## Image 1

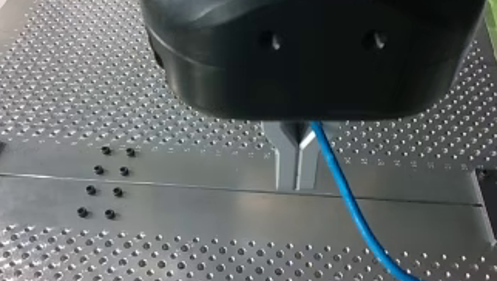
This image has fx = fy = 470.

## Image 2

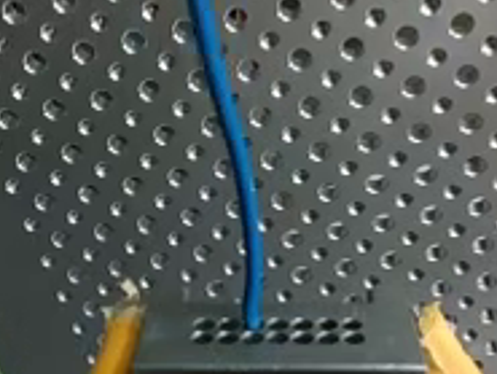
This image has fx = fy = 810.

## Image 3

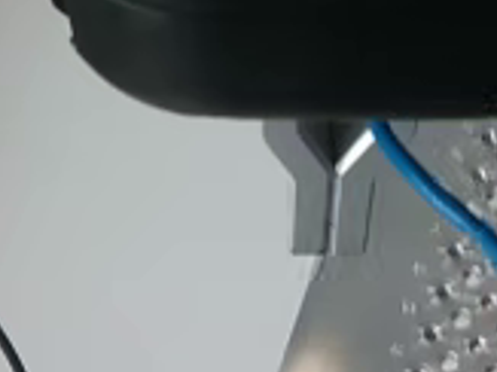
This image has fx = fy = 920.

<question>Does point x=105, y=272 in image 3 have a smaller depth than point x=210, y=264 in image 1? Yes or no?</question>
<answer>no</answer>
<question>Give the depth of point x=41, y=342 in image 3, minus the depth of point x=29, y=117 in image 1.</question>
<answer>66.2 cm</answer>
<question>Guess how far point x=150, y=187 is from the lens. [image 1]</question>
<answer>roughly 54.3 cm</answer>
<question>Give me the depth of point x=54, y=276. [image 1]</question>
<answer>roughly 47.0 cm</answer>
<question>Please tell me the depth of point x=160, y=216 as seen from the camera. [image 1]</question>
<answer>roughly 51.6 cm</answer>
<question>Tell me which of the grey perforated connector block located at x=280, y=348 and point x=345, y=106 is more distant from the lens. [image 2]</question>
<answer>point x=345, y=106</answer>
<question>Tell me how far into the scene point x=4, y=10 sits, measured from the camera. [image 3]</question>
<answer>roughly 158.8 cm</answer>
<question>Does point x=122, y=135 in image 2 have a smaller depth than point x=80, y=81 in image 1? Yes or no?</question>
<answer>yes</answer>
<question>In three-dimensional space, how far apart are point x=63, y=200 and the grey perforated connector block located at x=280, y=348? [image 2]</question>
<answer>roughly 24.9 cm</answer>
